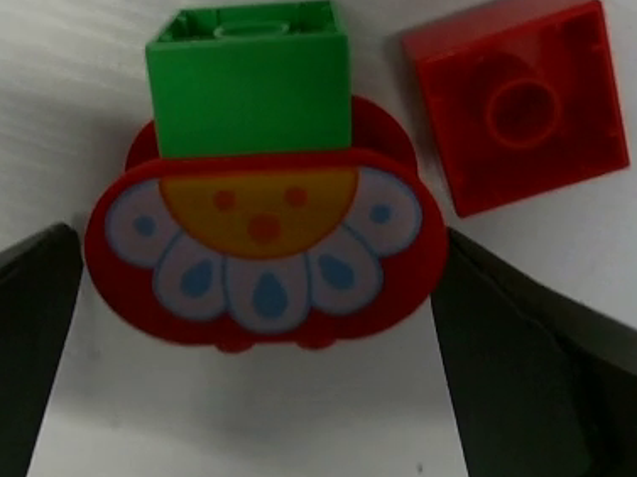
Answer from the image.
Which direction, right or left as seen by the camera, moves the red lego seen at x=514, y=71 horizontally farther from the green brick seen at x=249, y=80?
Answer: Right
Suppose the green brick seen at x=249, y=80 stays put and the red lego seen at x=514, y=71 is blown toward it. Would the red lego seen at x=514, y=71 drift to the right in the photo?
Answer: No
